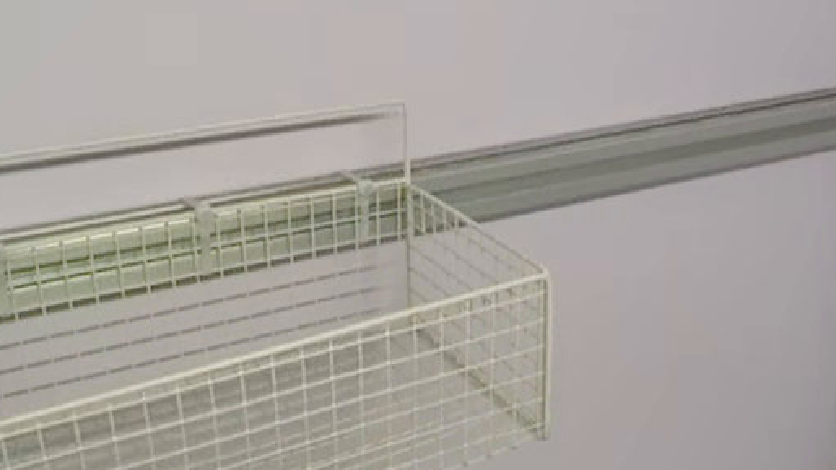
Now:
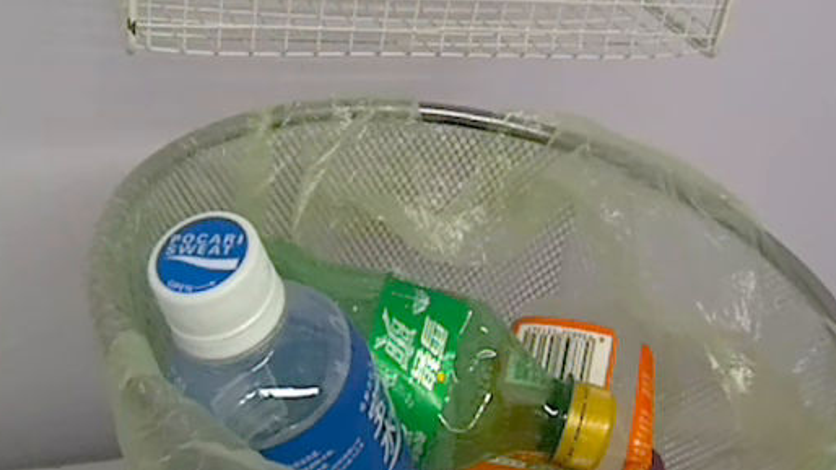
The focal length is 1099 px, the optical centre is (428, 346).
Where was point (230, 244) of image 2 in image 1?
out of view
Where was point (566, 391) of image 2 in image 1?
out of view
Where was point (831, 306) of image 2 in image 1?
out of view
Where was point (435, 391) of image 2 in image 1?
out of view
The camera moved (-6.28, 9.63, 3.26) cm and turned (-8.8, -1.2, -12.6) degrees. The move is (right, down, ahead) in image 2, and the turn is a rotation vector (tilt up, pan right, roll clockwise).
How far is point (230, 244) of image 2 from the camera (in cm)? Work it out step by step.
Match in image 1: out of view, so can't triangulate
Depth: about 27.7 cm
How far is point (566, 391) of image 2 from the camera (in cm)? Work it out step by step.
Match in image 1: out of view, so can't triangulate
Depth: about 40.5 cm
